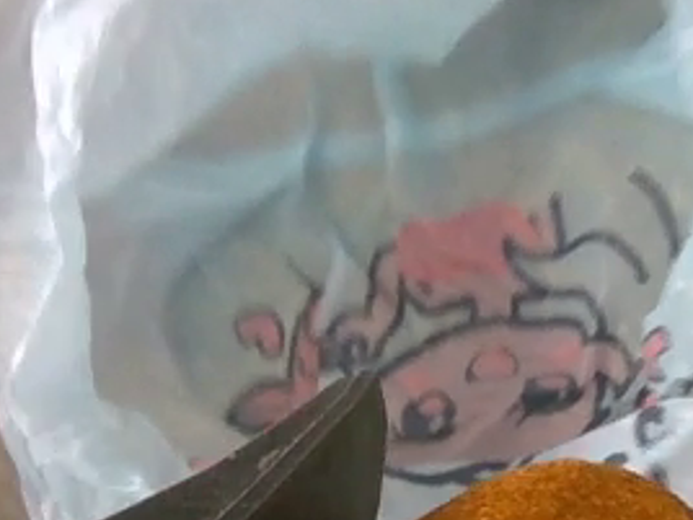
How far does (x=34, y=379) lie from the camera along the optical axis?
0.279 metres

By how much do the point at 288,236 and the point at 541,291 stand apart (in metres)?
0.113

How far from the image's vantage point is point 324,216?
47.1cm

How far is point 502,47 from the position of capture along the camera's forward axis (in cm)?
44.6

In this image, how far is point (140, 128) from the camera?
301 millimetres

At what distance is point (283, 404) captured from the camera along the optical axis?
464mm

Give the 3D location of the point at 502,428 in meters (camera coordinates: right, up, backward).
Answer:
(0.058, -0.063, -0.417)

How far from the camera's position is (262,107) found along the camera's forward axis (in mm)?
493

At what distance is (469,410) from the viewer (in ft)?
1.394

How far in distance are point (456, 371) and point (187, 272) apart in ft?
0.427

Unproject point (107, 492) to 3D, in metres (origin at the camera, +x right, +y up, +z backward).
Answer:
(-0.054, -0.055, -0.285)

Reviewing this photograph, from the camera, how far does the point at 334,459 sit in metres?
0.123

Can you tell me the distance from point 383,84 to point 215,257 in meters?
0.100

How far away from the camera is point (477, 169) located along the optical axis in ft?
1.448

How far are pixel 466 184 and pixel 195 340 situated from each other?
0.132 m

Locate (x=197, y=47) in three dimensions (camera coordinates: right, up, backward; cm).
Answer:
(-3.6, 5.5, -31.2)
